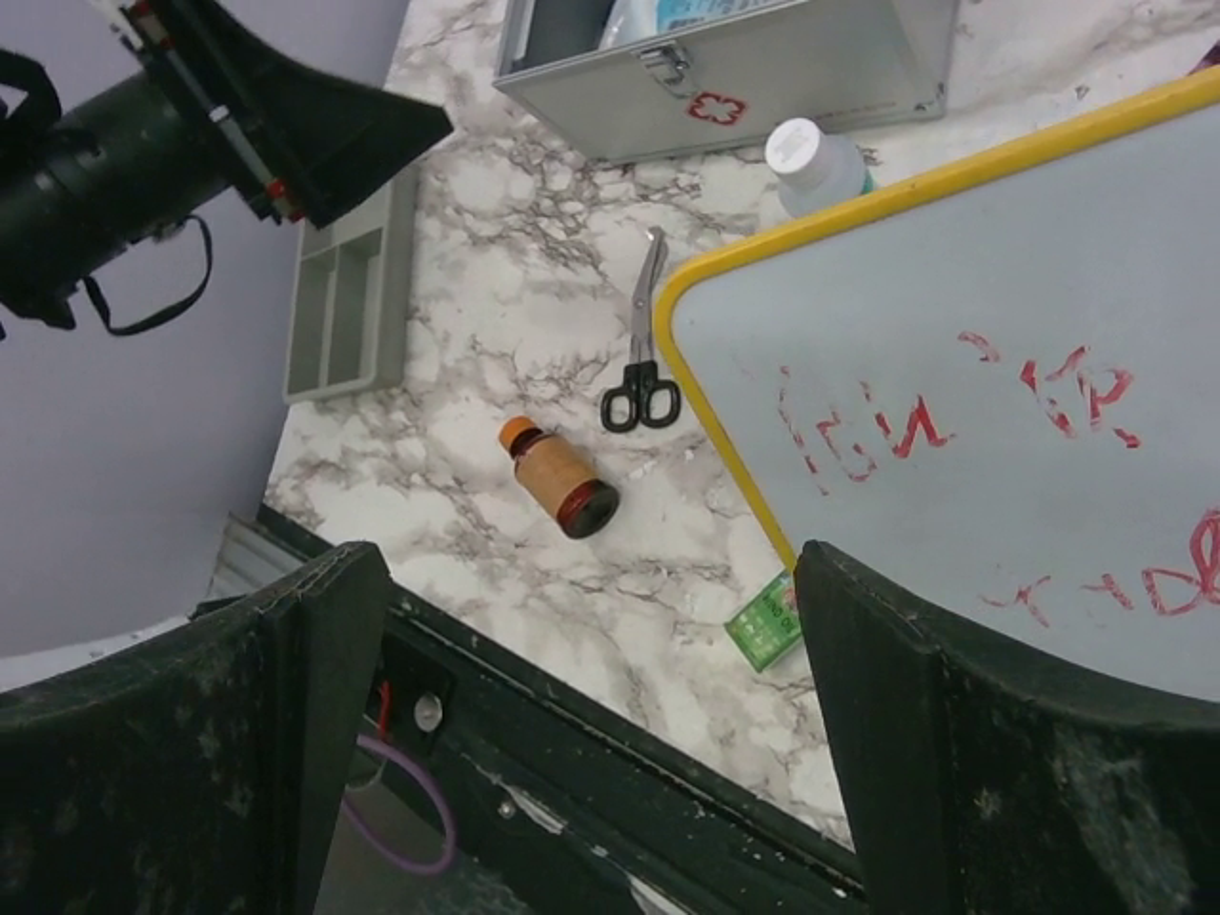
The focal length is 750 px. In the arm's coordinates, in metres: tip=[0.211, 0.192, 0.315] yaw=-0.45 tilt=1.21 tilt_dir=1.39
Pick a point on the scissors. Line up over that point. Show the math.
Scissors: pixel (633, 401)
Where the gripper would land: (943, 615)
Error right in the image ≈ -0.182 m
Error up in the image ≈ 0.151 m
Image right, in the arm's axes = (cos(yaw), sin(yaw)) = (cos(-0.45), sin(-0.45)) = (0.900, -0.435)
Image up, in the arm's axes = (-sin(yaw), cos(yaw)) = (0.435, 0.900)
Move = error right · image right + error up · image up = -0.182 · (0.900, -0.435) + 0.151 · (0.435, 0.900) = (-0.098, 0.215) m
New position = tip + move = (0.211, 0.192) + (-0.098, 0.215) = (0.113, 0.407) m
Length of the move = √((-0.098)² + 0.215²) = 0.236 m
Lined up already (within 0.02 m)? 0.236 ≥ 0.02, so no
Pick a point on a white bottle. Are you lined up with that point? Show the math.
White bottle: pixel (820, 170)
Where the gripper would land: (943, 615)
Error right in the image ≈ -0.011 m
Error up in the image ≈ 0.213 m
Image right, in the arm's axes = (cos(yaw), sin(yaw)) = (cos(-0.45), sin(-0.45)) = (0.900, -0.435)
Image up, in the arm's axes = (-sin(yaw), cos(yaw)) = (0.435, 0.900)
Move = error right · image right + error up · image up = -0.011 · (0.900, -0.435) + 0.213 · (0.435, 0.900) = (0.083, 0.196) m
New position = tip + move = (0.211, 0.192) + (0.083, 0.196) = (0.294, 0.388) m
Length of the move = √(0.083² + 0.196²) = 0.213 m
Lined up (within 0.02 m)? 0.213 ≥ 0.02, so no
